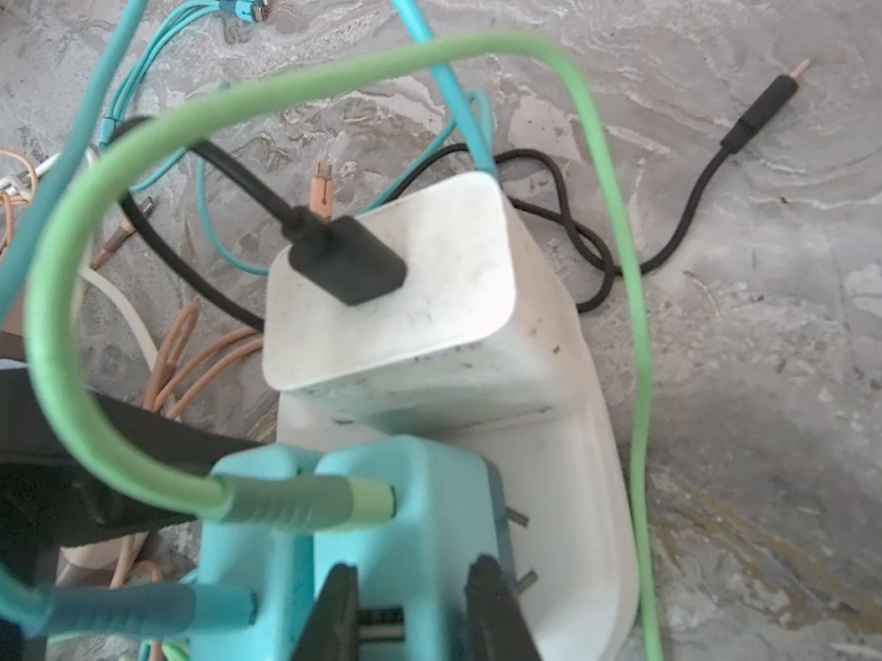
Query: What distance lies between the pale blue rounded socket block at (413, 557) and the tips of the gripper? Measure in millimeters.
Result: approx 8 millimeters
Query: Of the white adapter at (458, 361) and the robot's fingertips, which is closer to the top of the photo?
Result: The white adapter at (458, 361) is closer to the top edge than the robot's fingertips.
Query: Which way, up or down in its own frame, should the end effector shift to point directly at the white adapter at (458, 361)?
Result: Shift up.
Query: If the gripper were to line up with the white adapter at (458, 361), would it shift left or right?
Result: The answer is right.
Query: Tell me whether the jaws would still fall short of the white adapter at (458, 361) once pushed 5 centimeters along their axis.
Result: No
